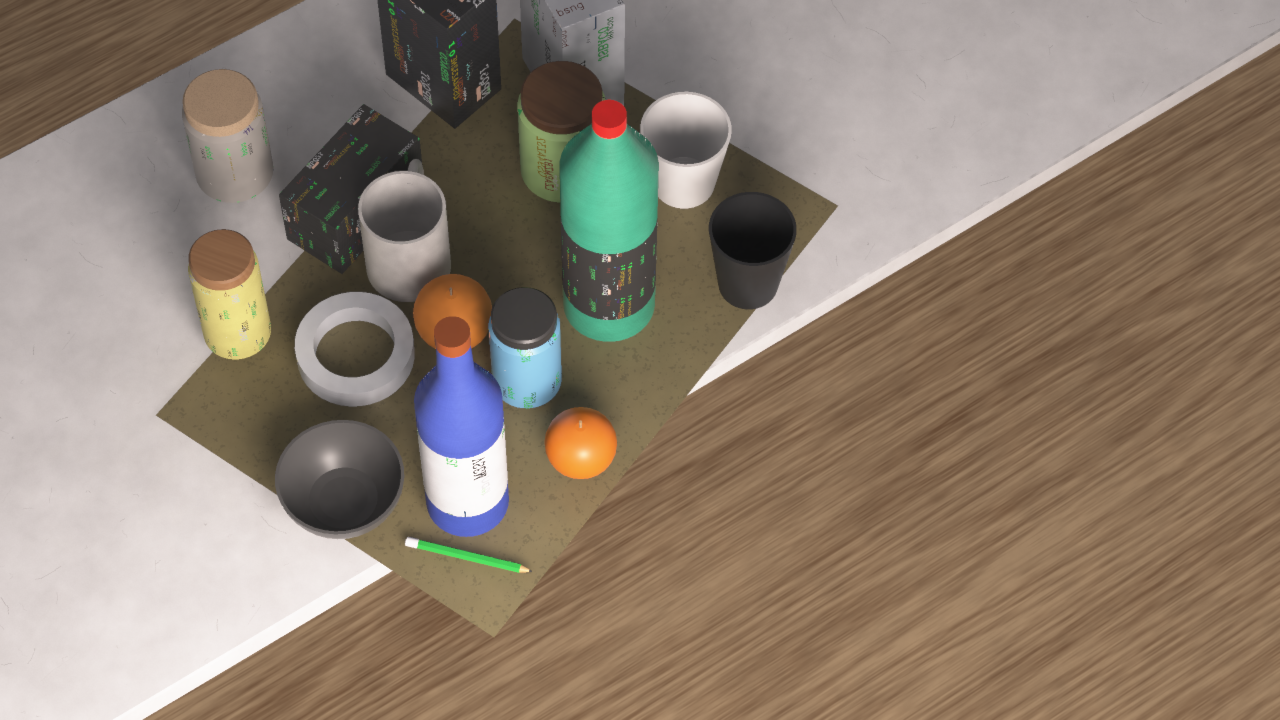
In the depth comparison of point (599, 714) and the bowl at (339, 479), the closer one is the bowl at (339, 479).
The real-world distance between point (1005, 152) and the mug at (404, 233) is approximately 0.6 meters.
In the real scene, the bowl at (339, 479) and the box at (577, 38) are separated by 0.5 meters, point to point.
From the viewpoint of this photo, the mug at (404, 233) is 2.7 meters away.
